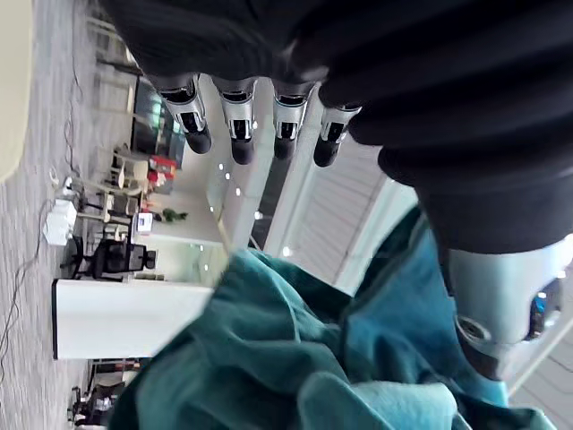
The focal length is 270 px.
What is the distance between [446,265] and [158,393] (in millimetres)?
127

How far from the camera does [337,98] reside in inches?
2.87

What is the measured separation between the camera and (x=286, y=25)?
0.210ft

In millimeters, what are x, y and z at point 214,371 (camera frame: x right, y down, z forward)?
(-36, 68, 124)

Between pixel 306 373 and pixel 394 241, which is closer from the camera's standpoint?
pixel 306 373

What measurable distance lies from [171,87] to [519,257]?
0.413 ft

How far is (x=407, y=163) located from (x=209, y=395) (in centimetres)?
12.1

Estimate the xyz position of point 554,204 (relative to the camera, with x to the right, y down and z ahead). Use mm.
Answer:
(63, -4, 65)

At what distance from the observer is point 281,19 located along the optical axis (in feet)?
0.206

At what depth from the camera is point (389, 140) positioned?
0.071 metres

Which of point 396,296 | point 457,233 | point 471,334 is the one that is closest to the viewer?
point 457,233

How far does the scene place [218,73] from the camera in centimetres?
9.0

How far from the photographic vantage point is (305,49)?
0.066 m

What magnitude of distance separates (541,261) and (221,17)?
102mm

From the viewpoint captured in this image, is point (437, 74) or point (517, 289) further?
point (517, 289)

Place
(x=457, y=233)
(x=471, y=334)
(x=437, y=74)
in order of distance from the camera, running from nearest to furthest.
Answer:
(x=437, y=74), (x=457, y=233), (x=471, y=334)

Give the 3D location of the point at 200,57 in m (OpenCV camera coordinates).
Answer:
(-0.028, -0.050, 0.082)

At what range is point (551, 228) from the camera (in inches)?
2.62

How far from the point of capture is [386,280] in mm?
154

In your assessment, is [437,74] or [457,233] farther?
[457,233]

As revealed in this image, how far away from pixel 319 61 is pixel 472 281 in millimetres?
76

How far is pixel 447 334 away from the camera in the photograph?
14.8 cm

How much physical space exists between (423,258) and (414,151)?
0.097m
